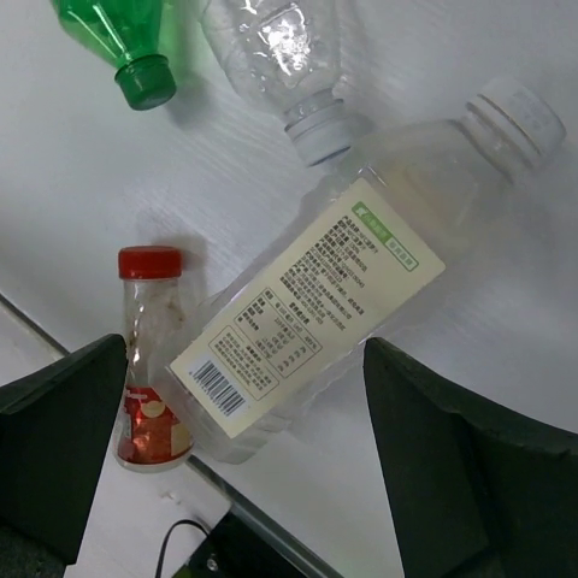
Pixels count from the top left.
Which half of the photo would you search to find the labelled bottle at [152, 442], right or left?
left

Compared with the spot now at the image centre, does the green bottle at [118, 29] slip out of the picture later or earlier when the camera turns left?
later

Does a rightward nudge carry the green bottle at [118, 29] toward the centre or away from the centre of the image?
toward the centre

